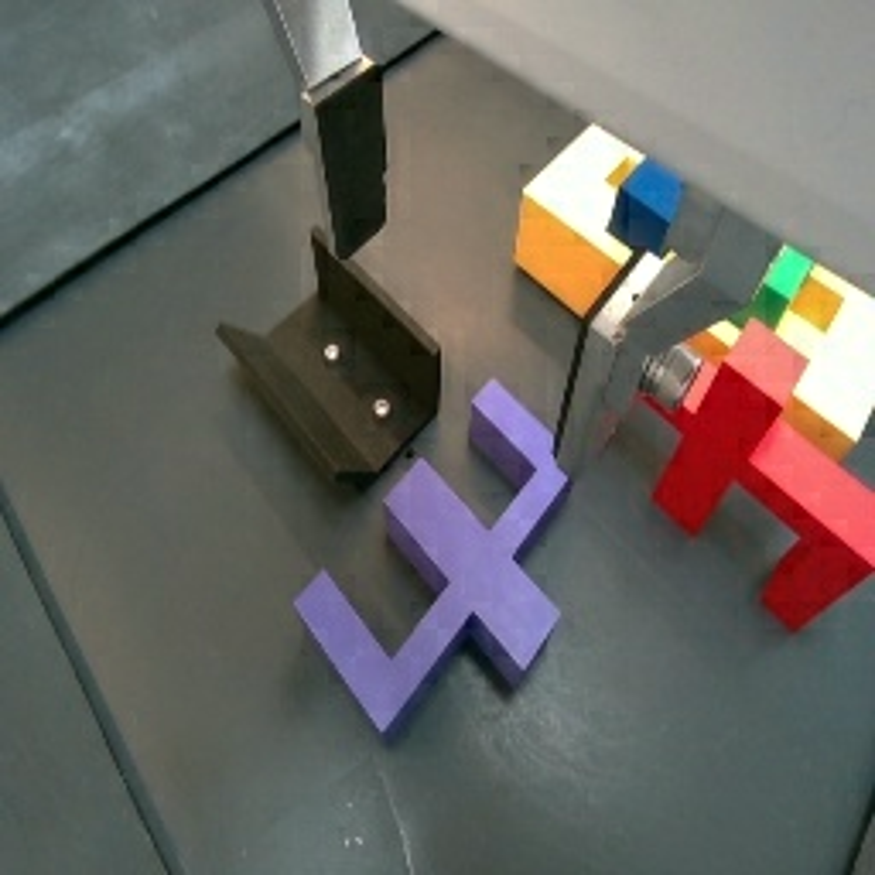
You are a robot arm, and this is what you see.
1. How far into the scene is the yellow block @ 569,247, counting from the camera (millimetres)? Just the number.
370
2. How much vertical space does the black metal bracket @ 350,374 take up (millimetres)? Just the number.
46
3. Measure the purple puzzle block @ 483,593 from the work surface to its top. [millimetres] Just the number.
30
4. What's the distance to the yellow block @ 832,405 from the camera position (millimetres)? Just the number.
295
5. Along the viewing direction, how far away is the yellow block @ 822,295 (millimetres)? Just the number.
339
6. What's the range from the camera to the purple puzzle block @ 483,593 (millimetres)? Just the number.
274
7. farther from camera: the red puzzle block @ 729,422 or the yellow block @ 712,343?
yellow block
